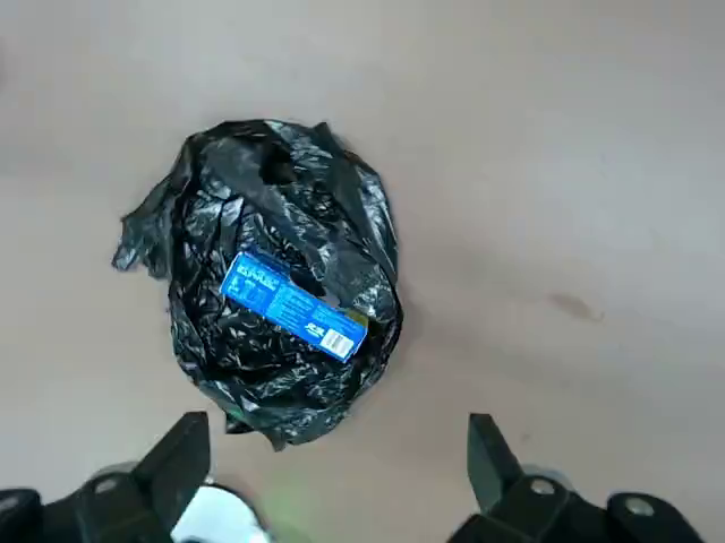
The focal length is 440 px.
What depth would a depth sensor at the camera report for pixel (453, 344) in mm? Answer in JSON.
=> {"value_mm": 598}
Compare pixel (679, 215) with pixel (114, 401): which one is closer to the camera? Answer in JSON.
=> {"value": "pixel (679, 215)"}
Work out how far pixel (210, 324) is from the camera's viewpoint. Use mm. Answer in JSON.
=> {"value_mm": 577}
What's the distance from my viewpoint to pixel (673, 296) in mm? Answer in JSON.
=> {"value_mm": 573}
